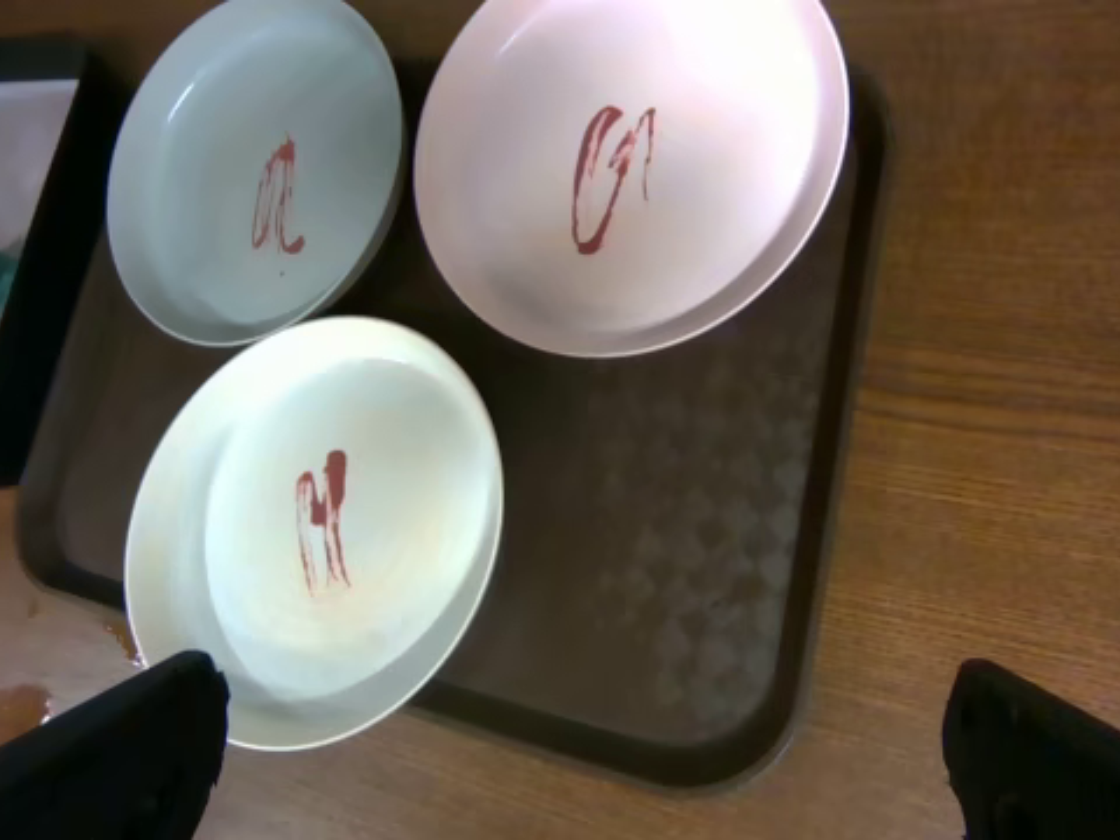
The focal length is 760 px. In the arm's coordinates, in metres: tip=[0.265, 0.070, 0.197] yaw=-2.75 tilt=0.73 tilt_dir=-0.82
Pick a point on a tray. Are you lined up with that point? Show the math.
Tray: pixel (705, 586)
Spot straight below the gripper: (749, 638)
Error right in the picture ≈ -0.016 m
Error up in the picture ≈ 0.019 m
Picture right, in the arm's axes = (cos(yaw), sin(yaw)) = (cos(-2.75), sin(-2.75)) = (-0.924, -0.382)
Picture up, in the arm's axes = (-sin(yaw), cos(yaw)) = (0.382, -0.924)
Move = error right * picture right + error up * picture up = -0.016 * (-0.924, -0.382) + 0.019 * (0.382, -0.924) = (0.022, -0.011) m
Goal = tip + move = (0.265, 0.070) + (0.022, -0.011) = (0.287, 0.059) m
Distance to move = sqrt(0.022^2 + (-0.011)^2) = 0.025 m
Lined up (within 0.02 m)? 0.025 >= 0.02, so no
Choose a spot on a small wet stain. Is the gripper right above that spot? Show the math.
Small wet stain: pixel (5, 703)
Spot straight below the gripper: (749, 638)
Error right in the picture ≈ -0.384 m
Error up in the picture ≈ -0.040 m
Picture right, in the arm's axes = (cos(yaw), sin(yaw)) = (cos(-2.75), sin(-2.75)) = (-0.924, -0.382)
Picture up, in the arm's axes = (-sin(yaw), cos(yaw)) = (0.382, -0.924)
Move = error right * picture right + error up * picture up = -0.384 * (-0.924, -0.382) + (-0.040) * (0.382, -0.924) = (0.340, 0.184) m
Goal = tip + move = (0.265, 0.070) + (0.340, 0.184) = (0.605, 0.254) m
Distance to move = sqrt(0.340^2 + 0.184^2) = 0.387 m
Lined up (within 0.02 m)? 0.387 >= 0.02, so no
